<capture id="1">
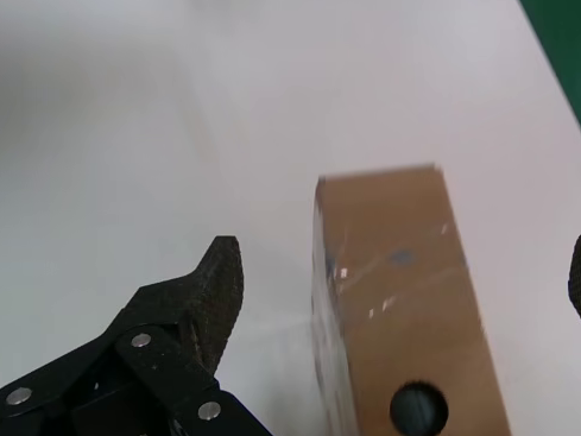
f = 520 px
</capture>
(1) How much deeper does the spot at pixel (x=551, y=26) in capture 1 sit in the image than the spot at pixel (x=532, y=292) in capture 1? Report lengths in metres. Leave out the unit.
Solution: 0.102
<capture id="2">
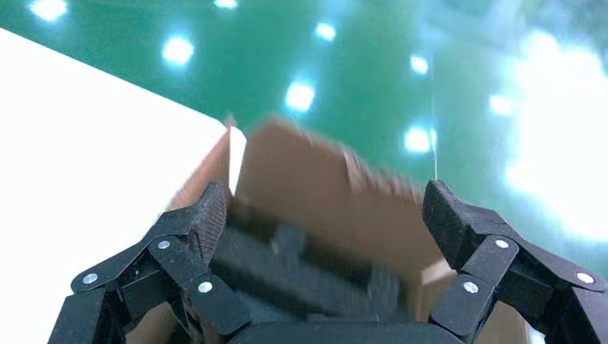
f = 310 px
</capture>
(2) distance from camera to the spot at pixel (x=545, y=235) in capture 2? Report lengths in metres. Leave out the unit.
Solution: 0.561
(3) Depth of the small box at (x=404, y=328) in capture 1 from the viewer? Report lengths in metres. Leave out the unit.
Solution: 0.172
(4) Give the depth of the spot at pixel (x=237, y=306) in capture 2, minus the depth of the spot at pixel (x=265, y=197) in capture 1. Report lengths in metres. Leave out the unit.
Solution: -0.372
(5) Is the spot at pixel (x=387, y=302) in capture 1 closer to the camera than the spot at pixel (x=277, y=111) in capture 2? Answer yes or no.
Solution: yes
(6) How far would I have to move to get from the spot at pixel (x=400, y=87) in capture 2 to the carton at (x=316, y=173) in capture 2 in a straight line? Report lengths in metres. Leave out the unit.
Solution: 0.416
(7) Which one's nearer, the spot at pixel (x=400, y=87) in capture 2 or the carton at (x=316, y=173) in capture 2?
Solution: carton at (x=316, y=173) in capture 2
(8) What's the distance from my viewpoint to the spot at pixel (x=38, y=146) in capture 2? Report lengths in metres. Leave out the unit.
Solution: 0.407
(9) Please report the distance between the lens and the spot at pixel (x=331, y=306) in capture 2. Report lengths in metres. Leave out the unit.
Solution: 0.370
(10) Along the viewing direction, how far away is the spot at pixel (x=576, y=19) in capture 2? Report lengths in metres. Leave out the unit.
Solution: 1.081
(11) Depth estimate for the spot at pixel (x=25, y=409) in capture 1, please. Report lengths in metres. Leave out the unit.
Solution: 0.091
